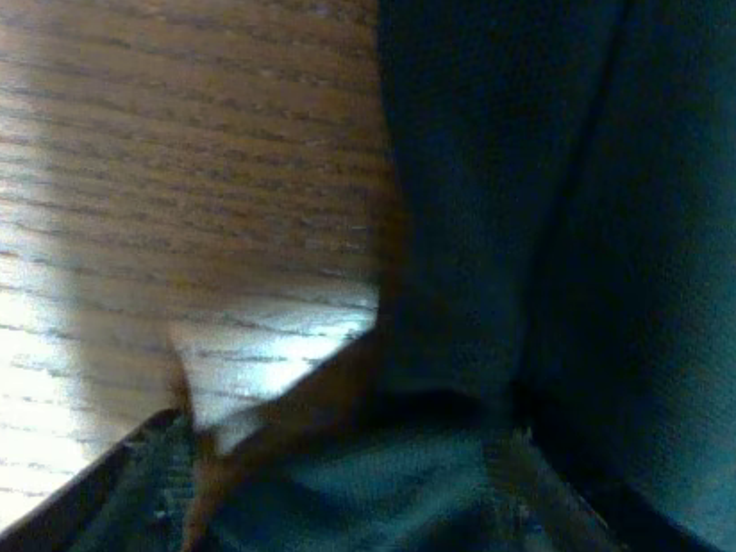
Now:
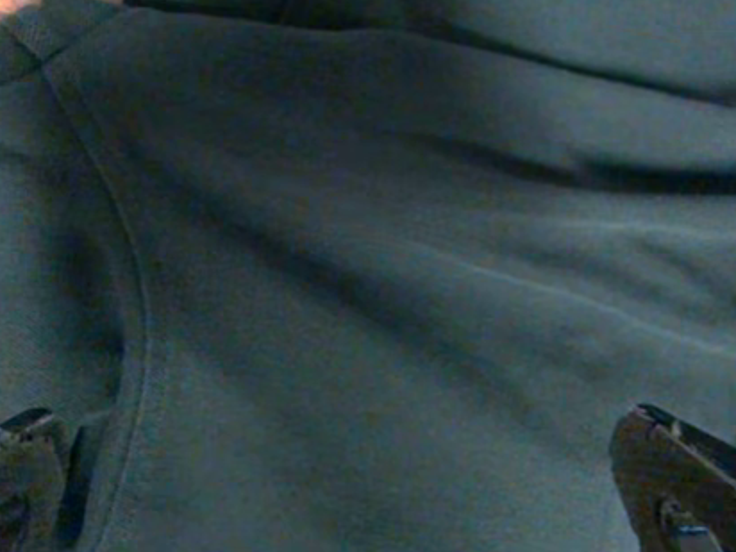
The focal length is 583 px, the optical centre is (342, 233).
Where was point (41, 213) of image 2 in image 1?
out of view
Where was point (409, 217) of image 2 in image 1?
out of view
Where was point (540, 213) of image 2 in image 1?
out of view
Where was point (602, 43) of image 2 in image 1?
out of view
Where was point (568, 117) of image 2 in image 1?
out of view
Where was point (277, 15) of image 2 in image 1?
out of view
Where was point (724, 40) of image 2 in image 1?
out of view
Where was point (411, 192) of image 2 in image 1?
out of view
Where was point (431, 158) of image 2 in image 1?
out of view
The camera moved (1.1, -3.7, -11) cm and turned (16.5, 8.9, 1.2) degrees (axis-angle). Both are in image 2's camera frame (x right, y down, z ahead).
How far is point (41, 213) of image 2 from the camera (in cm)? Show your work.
Same point in image 1: out of view, so can't triangulate
Depth ≈ 17.2 cm
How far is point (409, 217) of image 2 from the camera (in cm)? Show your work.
Same point in image 1: out of view, so can't triangulate
Depth ≈ 20.0 cm
